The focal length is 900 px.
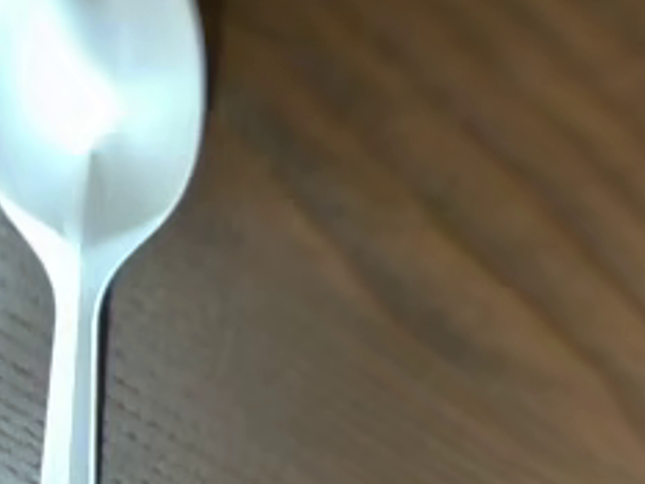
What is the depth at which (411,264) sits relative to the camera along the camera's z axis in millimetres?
180

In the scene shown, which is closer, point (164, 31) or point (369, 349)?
point (164, 31)

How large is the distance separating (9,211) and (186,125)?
1.34 inches

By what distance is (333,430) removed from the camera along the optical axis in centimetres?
18.9

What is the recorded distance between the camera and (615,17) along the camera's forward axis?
171mm

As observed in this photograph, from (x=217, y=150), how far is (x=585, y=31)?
0.073 meters

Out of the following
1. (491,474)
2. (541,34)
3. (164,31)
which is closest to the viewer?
(164,31)

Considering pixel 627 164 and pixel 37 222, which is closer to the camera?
pixel 37 222

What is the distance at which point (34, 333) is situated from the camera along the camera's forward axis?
0.171 meters

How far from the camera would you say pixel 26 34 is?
146 mm

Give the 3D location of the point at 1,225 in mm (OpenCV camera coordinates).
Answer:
(-59, -3, 163)

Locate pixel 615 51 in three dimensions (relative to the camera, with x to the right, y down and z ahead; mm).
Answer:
(56, -36, 173)

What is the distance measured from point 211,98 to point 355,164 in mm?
30

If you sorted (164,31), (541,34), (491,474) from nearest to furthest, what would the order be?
(164,31) → (541,34) → (491,474)

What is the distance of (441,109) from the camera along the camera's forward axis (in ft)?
0.561

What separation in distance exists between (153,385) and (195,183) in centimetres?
4.2

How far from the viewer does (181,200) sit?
0.168m

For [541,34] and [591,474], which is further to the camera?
[591,474]

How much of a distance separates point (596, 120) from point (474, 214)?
30 millimetres

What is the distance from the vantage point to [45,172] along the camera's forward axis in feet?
0.504

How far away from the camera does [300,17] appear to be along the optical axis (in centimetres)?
16.1

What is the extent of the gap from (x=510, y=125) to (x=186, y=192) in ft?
0.207

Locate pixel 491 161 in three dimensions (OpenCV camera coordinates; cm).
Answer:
(3.3, -1.6, 17.6)
